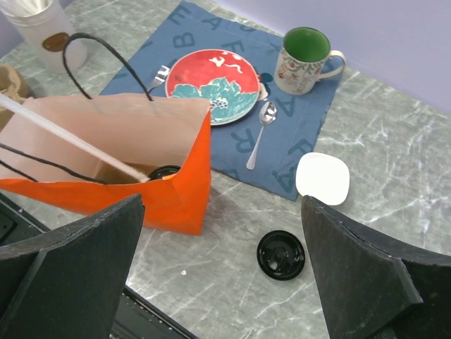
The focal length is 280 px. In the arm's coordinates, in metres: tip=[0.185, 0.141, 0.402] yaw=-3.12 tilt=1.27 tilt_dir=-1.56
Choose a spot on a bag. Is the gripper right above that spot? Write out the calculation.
Bag: pixel (192, 193)
Spot straight below the gripper: (225, 260)
Offset right in the image ≈ -0.044 m
Offset up in the image ≈ 0.074 m
Image right, in the arm's axes = (cos(yaw), sin(yaw)) = (cos(-3.12), sin(-3.12)) = (-1.000, -0.022)
Image up, in the arm's axes = (-sin(yaw), cos(yaw)) = (0.022, -1.000)
Move = offset right × image right + offset up × image up = -0.044 × (-1.000, -0.022) + 0.074 × (0.022, -1.000) = (0.046, -0.073) m
Target = tip + move = (0.185, 0.141) + (0.046, -0.073) = (0.231, 0.068) m
Length of the move = √(0.046² + (-0.073)²) = 0.086 m
Lined up (within 0.02 m)? 0.086 ≥ 0.02, so no
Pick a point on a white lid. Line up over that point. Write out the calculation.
White lid: pixel (323, 179)
Spot straight below the gripper: (225, 260)
Offset right in the image ≈ 0.191 m
Offset up in the image ≈ 0.148 m
Image right, in the arm's axes = (cos(yaw), sin(yaw)) = (cos(-3.12), sin(-3.12)) = (-1.000, -0.022)
Image up, in the arm's axes = (-sin(yaw), cos(yaw)) = (0.022, -1.000)
Move = offset right × image right + offset up × image up = 0.191 × (-1.000, -0.022) + 0.148 × (0.022, -1.000) = (-0.188, -0.152) m
Target = tip + move = (0.185, 0.141) + (-0.188, -0.152) = (-0.003, -0.011) m
Length of the move = √((-0.188)² + (-0.152)²) = 0.242 m
Lined up before the move (within 0.02 m)? 0.242 ≥ 0.02, so no
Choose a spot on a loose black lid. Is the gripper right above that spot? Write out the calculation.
Loose black lid: pixel (281, 255)
Spot straight below the gripper: (225, 260)
Offset right in the image ≈ 0.104 m
Offset up in the image ≈ 0.009 m
Image right, in the arm's axes = (cos(yaw), sin(yaw)) = (cos(-3.12), sin(-3.12)) = (-1.000, -0.022)
Image up, in the arm's axes = (-sin(yaw), cos(yaw)) = (0.022, -1.000)
Move = offset right × image right + offset up × image up = 0.104 × (-1.000, -0.022) + 0.009 × (0.022, -1.000) = (-0.104, -0.011) m
Target = tip + move = (0.185, 0.141) + (-0.104, -0.011) = (0.081, 0.130) m
Length of the move = √((-0.104)² + (-0.011)²) = 0.105 m
Lined up (within 0.02 m)? 0.105 ≥ 0.02, so no
